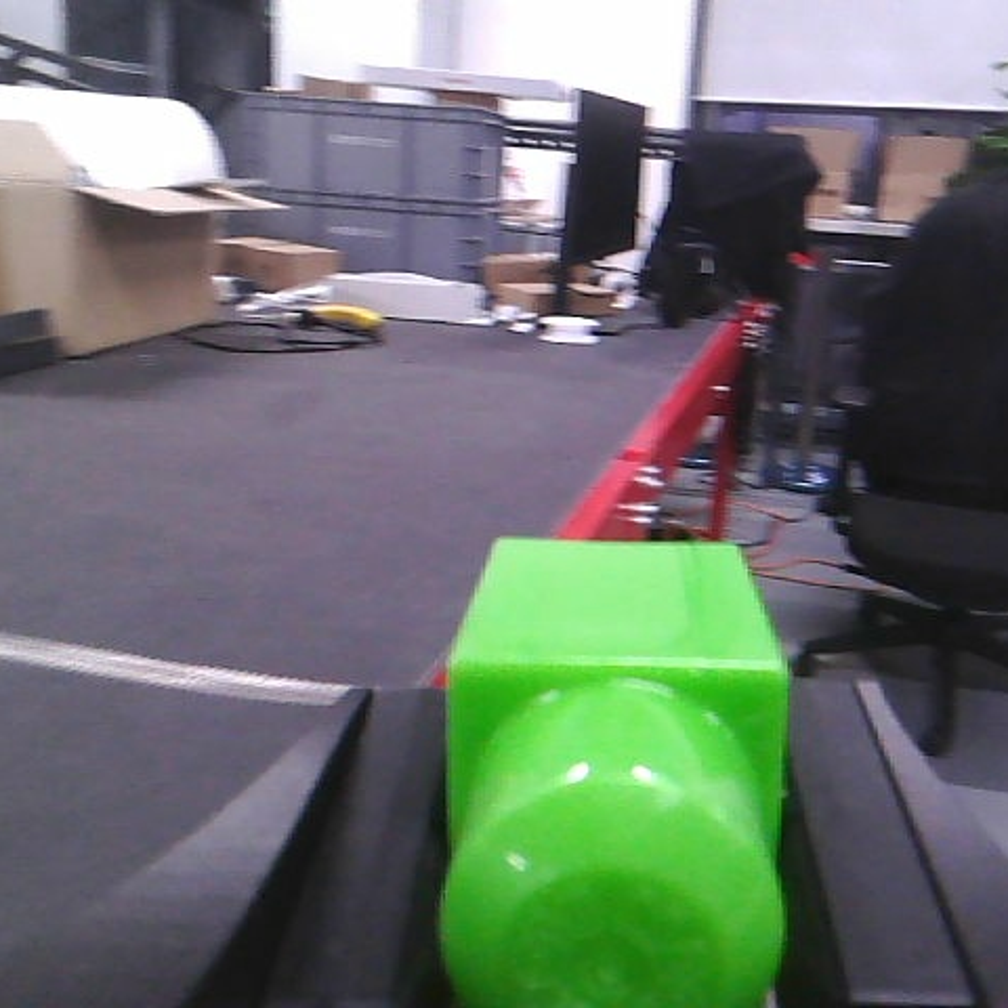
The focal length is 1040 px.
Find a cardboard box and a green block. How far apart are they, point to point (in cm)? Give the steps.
Cardboard box: at (72, 255), depth ~ 165.8 cm
Green block: at (620, 788), depth ~ 8.1 cm
Difference across the image ~ 89.8 cm
Depth difference = 165.8 - 8.1 = 157.7 cm
Total distance = sqrt(difference across the image**2 + depth difference**2) = sqrt(89.8**2 + 157.7**2) = 181.5 cm
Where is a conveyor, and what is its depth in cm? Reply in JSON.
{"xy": [261, 484], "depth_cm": 112.8}
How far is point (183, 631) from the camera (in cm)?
77.4
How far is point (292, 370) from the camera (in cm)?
175.4
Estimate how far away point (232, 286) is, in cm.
228.3
